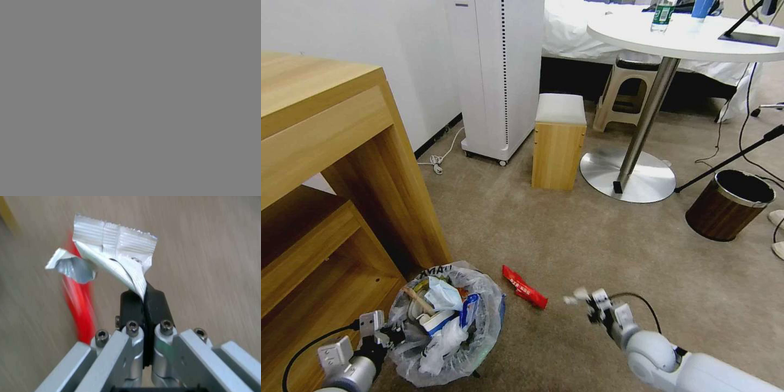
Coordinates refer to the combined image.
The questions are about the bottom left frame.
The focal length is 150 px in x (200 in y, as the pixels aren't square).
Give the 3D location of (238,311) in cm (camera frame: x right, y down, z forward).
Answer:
(25.8, 3.1, 36.8)

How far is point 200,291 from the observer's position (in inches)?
15.10

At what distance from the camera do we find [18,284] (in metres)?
0.358

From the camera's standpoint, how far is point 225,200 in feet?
1.797

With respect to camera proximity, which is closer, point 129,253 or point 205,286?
point 129,253

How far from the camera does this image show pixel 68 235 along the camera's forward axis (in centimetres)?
43.3

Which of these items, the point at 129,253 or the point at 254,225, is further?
the point at 254,225

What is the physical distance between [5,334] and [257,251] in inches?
26.66

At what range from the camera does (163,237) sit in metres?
0.452

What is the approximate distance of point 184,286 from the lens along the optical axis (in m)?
0.386

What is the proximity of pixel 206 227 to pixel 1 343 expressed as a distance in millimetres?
588

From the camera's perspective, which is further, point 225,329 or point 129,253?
point 225,329

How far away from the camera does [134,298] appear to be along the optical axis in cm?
12.5

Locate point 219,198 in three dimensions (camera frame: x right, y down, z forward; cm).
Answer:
(32.4, -26.2, 54.9)

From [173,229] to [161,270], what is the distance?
13.6 centimetres

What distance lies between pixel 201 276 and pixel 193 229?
0.443ft

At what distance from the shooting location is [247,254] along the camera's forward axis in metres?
0.444

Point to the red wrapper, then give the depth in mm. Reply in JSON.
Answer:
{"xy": [80, 306], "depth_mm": 287}

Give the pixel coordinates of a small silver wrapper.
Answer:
(113,253)
